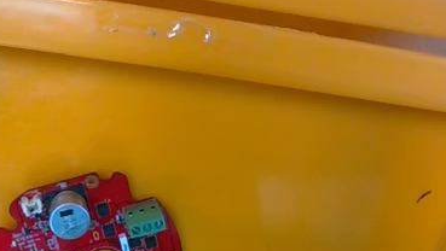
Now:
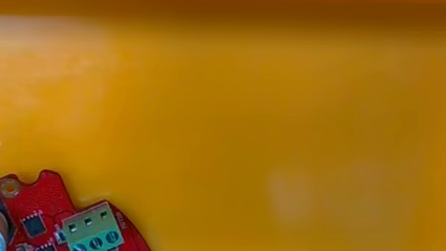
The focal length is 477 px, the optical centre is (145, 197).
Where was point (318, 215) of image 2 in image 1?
[298, 225]
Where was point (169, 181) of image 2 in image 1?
[199, 190]
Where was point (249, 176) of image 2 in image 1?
[255, 193]
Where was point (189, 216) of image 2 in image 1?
[209, 215]
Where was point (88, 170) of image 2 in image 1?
[145, 175]
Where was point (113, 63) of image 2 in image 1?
[175, 106]
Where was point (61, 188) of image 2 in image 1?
[124, 186]
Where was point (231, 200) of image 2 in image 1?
[240, 208]
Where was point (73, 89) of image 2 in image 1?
[144, 120]
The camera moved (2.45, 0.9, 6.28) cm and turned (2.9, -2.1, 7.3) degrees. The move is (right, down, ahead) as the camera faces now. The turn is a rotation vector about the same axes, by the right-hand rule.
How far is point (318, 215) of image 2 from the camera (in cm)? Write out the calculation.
In image 1: (298, 225)
Lens distortion: small
Corrected for the turn = (298, 225) rotated by (-2.9, 2.1, -7.3) degrees = (322, 229)
Parallax in y = 229 - 215 = 14 px
Pixels from centre = 229 - 197 = 32 px
Depth = (focal length * move down - pixels from centre * move ahead) / parallax = (477 * 0.9 - 32 * 6.28) / 14 = (429.3 - 200.96) / 14 = 228.34 / 14 = 16.3 cm
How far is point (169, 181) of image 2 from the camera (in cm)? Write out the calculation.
In image 1: (199, 190)
Lens distortion: small
Corrected for the turn = (199, 190) rotated by (-2.9, 2.1, -7.3) degrees = (217, 206)
Parallax in x = 217 - 169 = 48 px
Pixels from centre = 217 - 145 = 72 px
Depth = (focal length * move right - pixels from centre * move ahead) / parallax = (477 * 2.45 - 72 * 6.28) / 48 = (1168.65 - 452.16) / 48 = 716.49 / 48 = 14.9 cm
